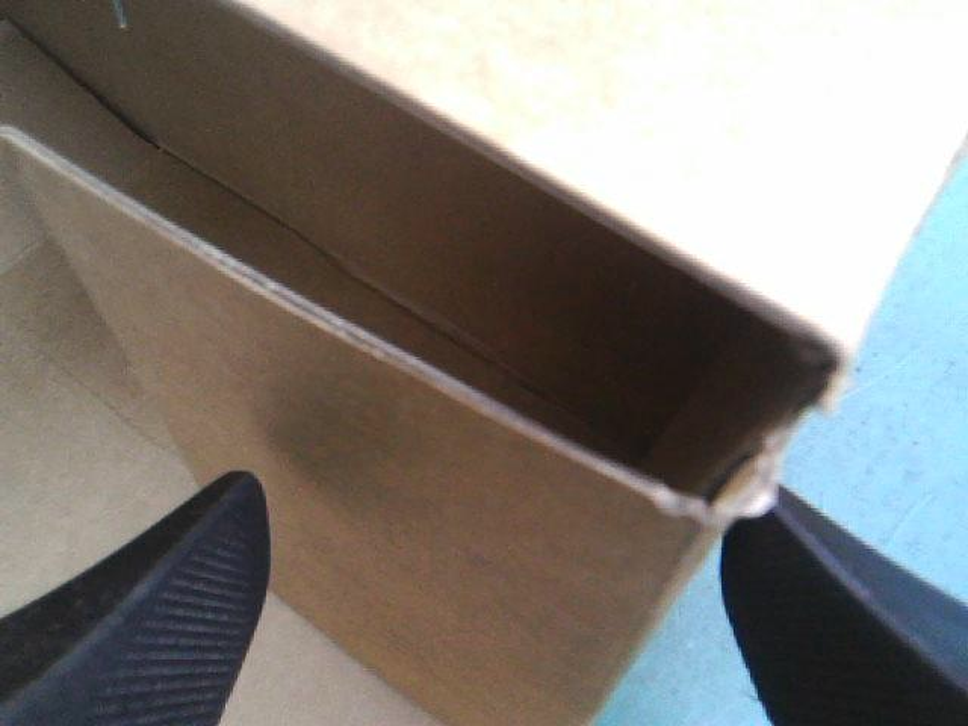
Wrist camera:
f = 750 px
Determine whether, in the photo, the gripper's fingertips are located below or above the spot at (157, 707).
The gripper's fingertips appear above the spot at (157, 707) in the photo.

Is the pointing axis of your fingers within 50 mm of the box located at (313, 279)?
no

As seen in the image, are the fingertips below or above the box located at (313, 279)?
In the image, the fingertips are below the box located at (313, 279).

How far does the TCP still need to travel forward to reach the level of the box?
I'd say 180 mm.

